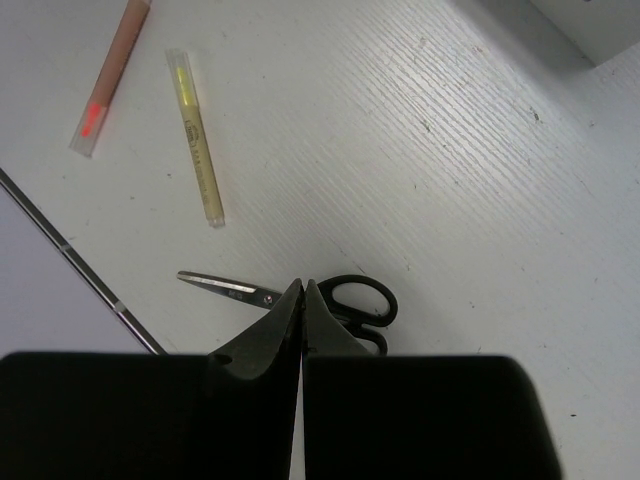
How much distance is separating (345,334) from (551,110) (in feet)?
0.677

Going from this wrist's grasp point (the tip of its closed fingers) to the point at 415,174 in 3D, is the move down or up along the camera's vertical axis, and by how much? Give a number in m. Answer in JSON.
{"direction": "up", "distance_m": 0.061}

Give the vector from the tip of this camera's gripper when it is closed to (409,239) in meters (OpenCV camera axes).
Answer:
(0.063, -0.021, 0.100)

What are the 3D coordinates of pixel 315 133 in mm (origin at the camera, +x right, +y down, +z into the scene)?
(-3, -72, 252)

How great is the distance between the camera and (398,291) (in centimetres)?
25.6

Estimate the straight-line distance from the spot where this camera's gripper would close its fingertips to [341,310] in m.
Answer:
0.116

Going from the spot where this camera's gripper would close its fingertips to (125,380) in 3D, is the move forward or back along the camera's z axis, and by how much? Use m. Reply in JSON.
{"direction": "back", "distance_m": 0.117}

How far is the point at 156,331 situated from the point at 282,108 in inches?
7.47

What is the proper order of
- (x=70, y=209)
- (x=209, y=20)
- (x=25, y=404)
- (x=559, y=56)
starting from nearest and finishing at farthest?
1. (x=25, y=404)
2. (x=559, y=56)
3. (x=209, y=20)
4. (x=70, y=209)

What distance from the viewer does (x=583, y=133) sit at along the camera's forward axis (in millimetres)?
221

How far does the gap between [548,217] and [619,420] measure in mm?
134

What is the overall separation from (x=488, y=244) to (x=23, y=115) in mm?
347

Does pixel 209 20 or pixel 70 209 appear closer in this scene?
pixel 209 20

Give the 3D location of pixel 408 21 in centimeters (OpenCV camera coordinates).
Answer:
(5.3, -13.4, 23.1)

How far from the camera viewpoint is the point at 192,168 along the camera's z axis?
0.272 metres

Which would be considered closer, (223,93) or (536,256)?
(536,256)

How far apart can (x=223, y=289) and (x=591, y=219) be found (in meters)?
0.238

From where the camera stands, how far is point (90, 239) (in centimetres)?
29.8

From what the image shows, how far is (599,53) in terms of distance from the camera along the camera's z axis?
206 millimetres

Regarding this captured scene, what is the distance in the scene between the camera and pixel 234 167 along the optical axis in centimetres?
26.6

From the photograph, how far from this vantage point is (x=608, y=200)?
0.223 m

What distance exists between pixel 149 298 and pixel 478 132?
25.6 cm

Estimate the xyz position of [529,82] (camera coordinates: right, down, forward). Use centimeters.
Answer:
(12.0, -9.4, 22.3)

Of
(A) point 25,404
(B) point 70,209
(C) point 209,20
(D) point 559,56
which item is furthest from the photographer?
(B) point 70,209

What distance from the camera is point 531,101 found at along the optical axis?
8.82 inches

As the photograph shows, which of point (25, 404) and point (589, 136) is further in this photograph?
point (589, 136)

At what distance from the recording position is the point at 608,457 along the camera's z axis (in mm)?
244
